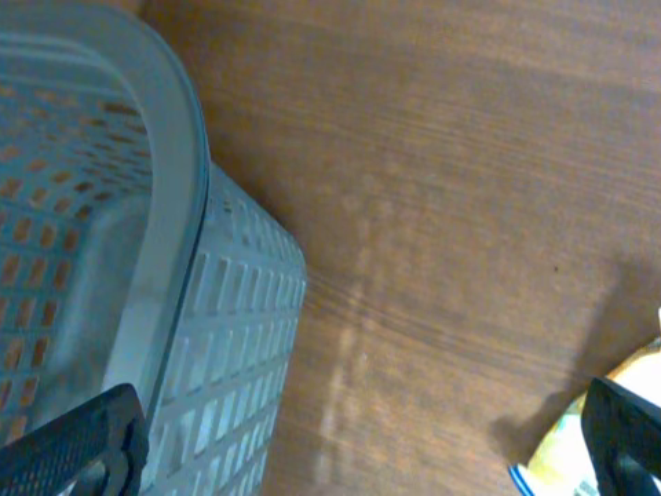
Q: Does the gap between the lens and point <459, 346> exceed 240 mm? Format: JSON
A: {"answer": true}
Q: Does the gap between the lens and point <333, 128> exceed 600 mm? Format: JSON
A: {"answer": false}
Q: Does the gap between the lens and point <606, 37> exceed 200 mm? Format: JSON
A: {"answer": true}
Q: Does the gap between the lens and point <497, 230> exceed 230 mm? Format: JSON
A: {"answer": true}
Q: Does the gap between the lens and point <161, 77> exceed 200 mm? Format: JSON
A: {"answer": false}
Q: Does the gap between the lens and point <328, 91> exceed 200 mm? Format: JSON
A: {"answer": true}
